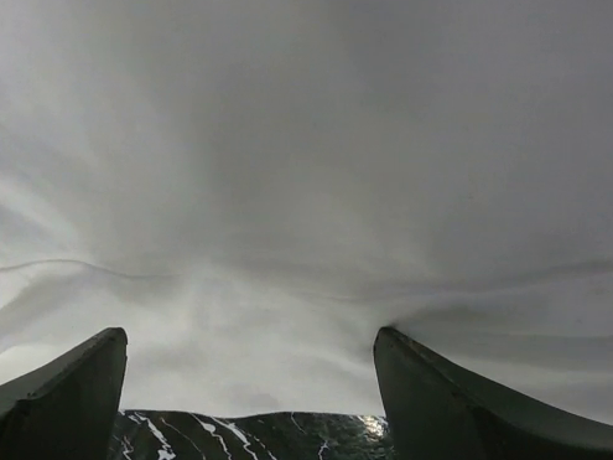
How far should the end effector advance along its axis to be level with the white cloth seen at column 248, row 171?
1) 2.2 centimeters
2) 3.6 centimeters

1

